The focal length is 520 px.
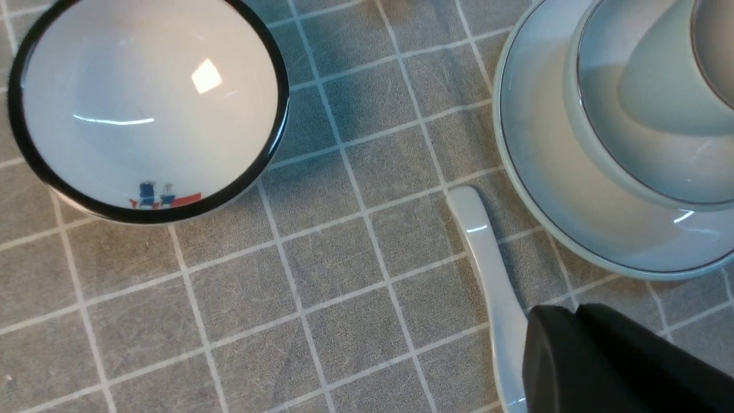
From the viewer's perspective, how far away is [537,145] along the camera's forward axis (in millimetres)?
287

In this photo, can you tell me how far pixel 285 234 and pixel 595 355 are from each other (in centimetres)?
19.6

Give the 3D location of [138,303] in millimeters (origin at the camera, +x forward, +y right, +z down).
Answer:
(255, -113, 45)

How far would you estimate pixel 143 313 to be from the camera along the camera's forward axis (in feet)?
0.83

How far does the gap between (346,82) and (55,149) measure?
0.15m

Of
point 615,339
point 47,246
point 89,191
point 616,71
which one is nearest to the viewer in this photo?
point 615,339

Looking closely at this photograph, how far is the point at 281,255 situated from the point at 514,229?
0.13m

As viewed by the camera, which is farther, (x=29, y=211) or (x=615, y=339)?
(x=29, y=211)

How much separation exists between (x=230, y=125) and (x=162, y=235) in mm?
67

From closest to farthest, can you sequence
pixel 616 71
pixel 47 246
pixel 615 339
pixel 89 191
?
1. pixel 615 339
2. pixel 89 191
3. pixel 47 246
4. pixel 616 71

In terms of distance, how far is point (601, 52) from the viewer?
0.28 metres

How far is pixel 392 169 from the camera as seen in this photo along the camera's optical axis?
28.6 centimetres

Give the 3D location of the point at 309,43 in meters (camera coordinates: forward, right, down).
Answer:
(0.292, -0.033, -0.095)

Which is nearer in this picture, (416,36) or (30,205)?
(30,205)

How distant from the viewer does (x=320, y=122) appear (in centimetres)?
28.5

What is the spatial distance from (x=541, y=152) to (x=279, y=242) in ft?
0.50

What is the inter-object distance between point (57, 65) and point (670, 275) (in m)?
0.32

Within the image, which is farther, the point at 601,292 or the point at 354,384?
the point at 601,292

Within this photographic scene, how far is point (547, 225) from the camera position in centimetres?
27.5

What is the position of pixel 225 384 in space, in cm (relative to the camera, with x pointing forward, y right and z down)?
(25.4, -7.0, 8.4)

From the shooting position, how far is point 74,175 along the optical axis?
216 mm

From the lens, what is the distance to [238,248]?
26.7cm

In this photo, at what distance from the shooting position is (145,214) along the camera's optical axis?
0.696 feet
